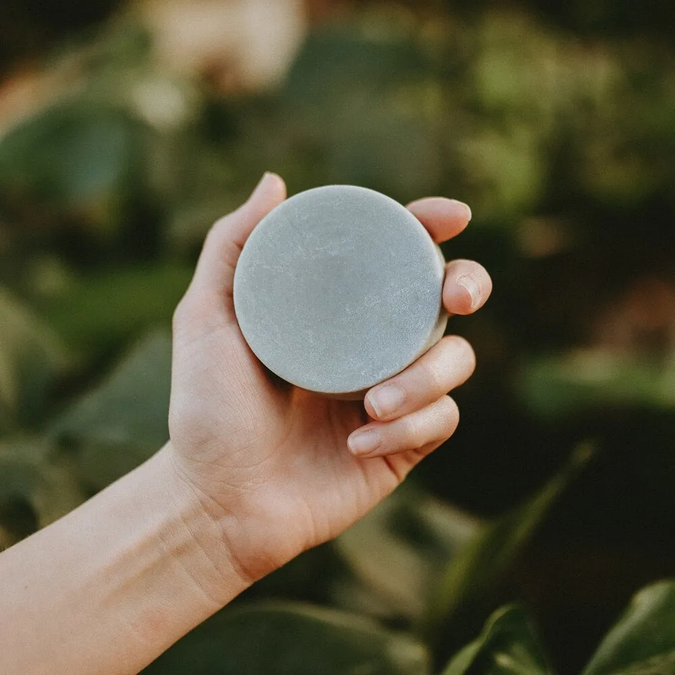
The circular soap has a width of 72 millimetres.
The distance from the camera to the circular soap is 346 millimetres.
